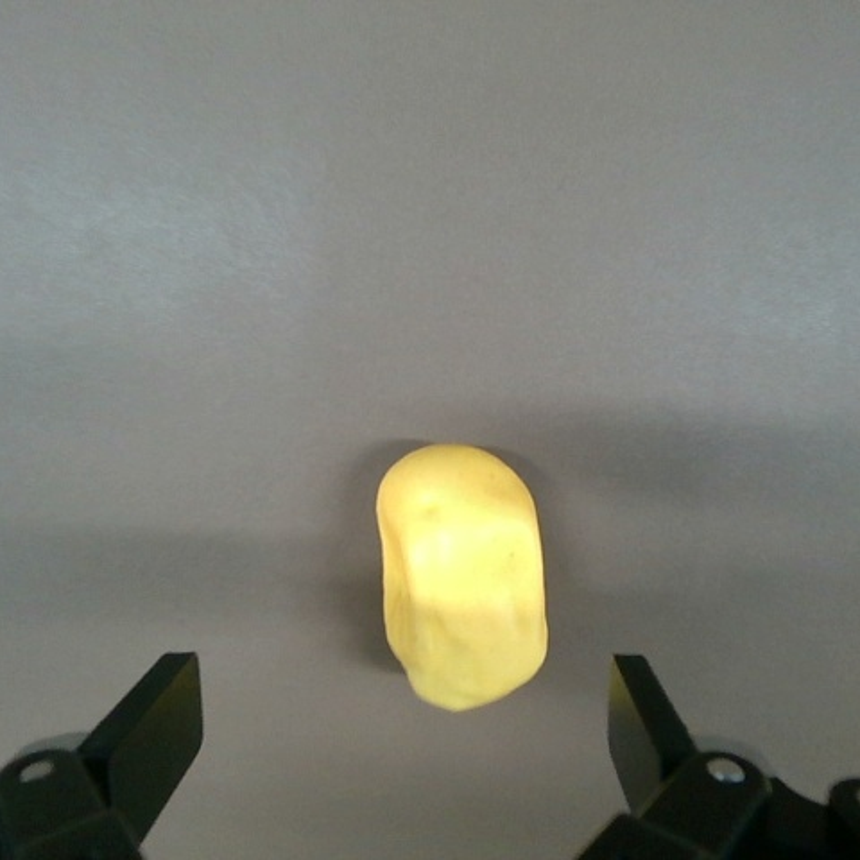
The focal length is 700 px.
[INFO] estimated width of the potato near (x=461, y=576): 5 centimetres
